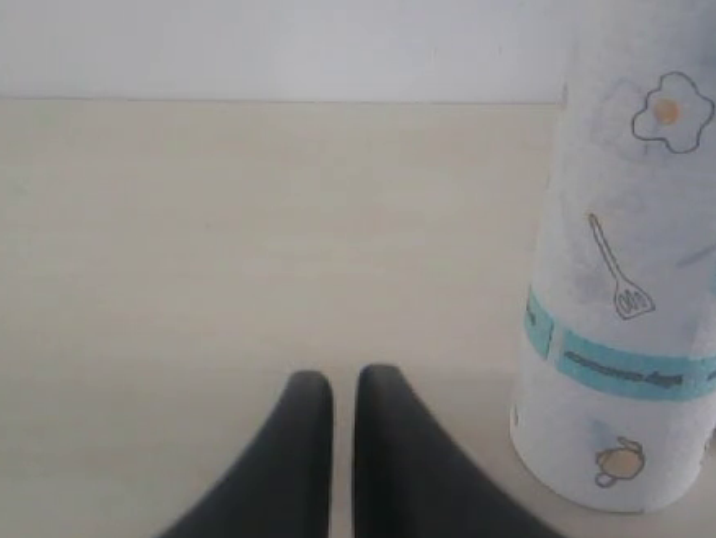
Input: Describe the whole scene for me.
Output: A pale, light wood-toned surface fills most of the view, with a plain whitish area behind it. A white patterned cylinder stands on the right, and two dark gripper fingers reach in from the bottom edge. The rest of the surface is mostly empty.
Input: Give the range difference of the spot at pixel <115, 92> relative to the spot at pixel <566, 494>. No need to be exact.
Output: ~336 mm.
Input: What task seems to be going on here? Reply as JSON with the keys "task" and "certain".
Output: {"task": "possibly approaching or handling an item on the table, but nothing is being held yet", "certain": false}
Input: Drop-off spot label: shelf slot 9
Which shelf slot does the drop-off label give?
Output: The label gives shelf slot 9.
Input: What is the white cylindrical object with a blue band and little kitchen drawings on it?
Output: It looks like a roll of printed paper towels standing upright.
